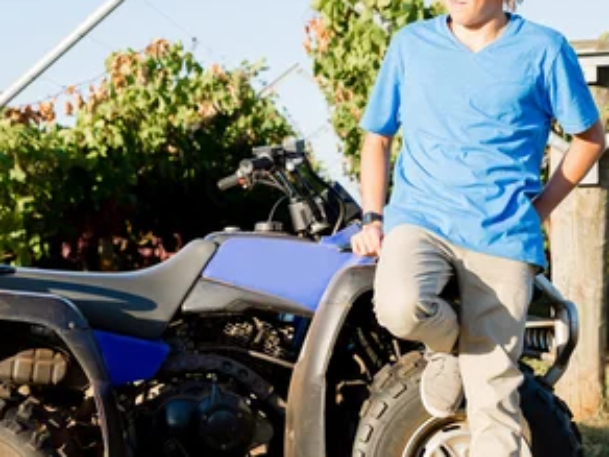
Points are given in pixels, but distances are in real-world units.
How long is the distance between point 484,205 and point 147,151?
34.0ft

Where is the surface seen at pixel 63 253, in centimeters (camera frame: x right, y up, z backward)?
(-260, -27, -1373)

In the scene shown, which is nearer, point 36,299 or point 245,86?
point 36,299

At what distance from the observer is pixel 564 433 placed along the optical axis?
13.4 feet

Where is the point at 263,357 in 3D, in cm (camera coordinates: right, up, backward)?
(-14, -43, -424)

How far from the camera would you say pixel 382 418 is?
156 inches

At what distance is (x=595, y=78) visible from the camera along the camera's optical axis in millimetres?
8486

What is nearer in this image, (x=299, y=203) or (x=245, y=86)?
(x=299, y=203)

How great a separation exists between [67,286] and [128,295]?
19 cm

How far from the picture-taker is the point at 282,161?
14.1 ft

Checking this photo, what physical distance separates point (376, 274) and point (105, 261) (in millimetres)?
10534

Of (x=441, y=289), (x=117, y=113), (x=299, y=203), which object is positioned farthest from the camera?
(x=117, y=113)

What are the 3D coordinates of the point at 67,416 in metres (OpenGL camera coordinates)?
(-0.74, -0.58, -3.93)

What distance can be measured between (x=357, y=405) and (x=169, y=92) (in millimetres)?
9668

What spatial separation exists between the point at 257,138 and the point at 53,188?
3048 mm

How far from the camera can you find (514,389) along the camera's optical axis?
3.61 metres

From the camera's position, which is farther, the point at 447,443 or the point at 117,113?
the point at 117,113

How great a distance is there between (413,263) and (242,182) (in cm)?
101

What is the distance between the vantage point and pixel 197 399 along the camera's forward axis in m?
4.01

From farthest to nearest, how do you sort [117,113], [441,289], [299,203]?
[117,113] → [299,203] → [441,289]

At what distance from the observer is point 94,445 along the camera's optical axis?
4023mm

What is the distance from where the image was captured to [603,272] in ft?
28.6

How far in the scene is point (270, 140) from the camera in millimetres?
14834
